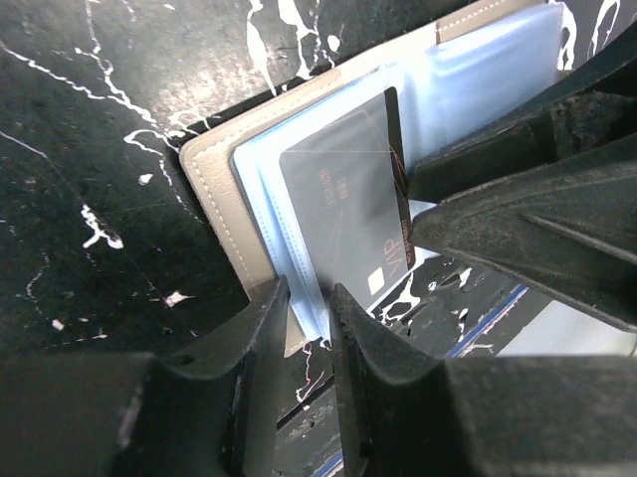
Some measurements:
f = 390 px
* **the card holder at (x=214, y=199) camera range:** 11.9cm.
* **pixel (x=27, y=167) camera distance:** 9.3cm.
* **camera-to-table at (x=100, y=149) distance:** 10.0cm.
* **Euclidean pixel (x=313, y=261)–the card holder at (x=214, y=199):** 4.3cm.
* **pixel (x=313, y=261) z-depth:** 14.2cm.
